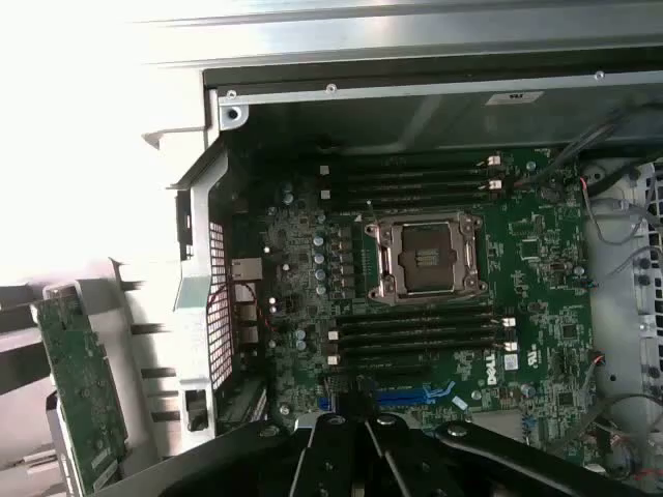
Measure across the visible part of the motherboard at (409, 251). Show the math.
True size ≈ 23.0 cm
Edge pixels: (406, 156), (415, 421)
Size in the image = √((415 − 406)² + (421 − 156)²) = 265 px
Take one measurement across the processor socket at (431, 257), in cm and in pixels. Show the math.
True size ≈ 8.3 cm
Edge pixels: (378, 261), (474, 255)
Size in the image = √((474 − 378)² + (261 − 255)²) = 96 px
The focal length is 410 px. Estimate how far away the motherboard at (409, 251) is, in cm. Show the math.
Depth = focal length × true size / size in the image = 410 × 23.0 / 265 = 35.6 cm
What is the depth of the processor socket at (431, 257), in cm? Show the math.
Depth = focal length × true size / size in the image = 410 × 8.3 / 96 = 35.4 cm
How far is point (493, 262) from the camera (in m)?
0.355
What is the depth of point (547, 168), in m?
0.335
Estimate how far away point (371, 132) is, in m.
0.308
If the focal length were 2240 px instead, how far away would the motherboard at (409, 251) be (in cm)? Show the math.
Depth = focal length × true size / size in the image = 2240 × 23.0 / 265 = 194.4 cm
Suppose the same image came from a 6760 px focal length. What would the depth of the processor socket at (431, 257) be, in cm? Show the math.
Depth = focal length × true size / size in the image = 6760 × 8.3 / 96 = 584.5 cm
